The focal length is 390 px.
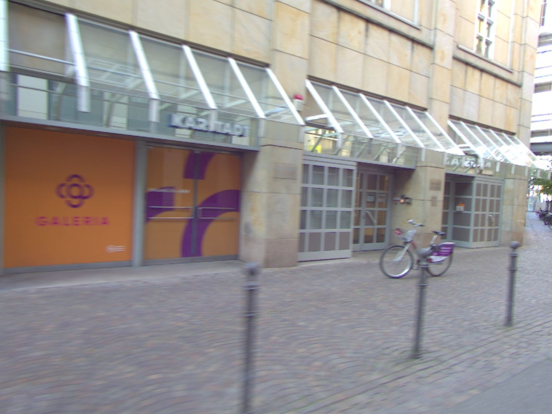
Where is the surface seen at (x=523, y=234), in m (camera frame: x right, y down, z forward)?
(11.26, 1.19, 17.80)

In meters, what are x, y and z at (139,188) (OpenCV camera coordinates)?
(-2.55, -0.33, 7.26)

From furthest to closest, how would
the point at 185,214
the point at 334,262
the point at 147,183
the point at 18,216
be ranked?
the point at 334,262 > the point at 185,214 > the point at 147,183 > the point at 18,216

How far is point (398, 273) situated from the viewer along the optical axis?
7641mm

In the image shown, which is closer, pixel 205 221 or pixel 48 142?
pixel 48 142

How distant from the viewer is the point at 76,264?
264 inches

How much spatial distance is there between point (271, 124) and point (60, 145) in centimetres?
374

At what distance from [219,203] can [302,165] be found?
2059mm

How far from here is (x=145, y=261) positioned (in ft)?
24.4

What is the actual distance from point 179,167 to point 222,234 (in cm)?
165

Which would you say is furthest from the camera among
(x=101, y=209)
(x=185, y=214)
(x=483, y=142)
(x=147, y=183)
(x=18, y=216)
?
(x=483, y=142)

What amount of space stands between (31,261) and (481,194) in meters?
13.2

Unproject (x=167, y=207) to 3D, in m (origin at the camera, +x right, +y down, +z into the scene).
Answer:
(-2.14, 0.01, 7.66)

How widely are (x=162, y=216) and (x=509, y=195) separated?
40.1 ft

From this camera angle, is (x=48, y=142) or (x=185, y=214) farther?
(x=185, y=214)

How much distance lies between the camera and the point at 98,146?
6.81 metres

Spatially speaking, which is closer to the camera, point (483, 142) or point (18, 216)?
point (18, 216)

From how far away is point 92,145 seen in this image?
674 cm

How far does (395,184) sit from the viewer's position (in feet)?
37.7

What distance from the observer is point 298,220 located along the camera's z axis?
8.81m

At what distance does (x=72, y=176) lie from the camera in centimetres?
661

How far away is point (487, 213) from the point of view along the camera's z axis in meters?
13.5

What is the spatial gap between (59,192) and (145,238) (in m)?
1.67
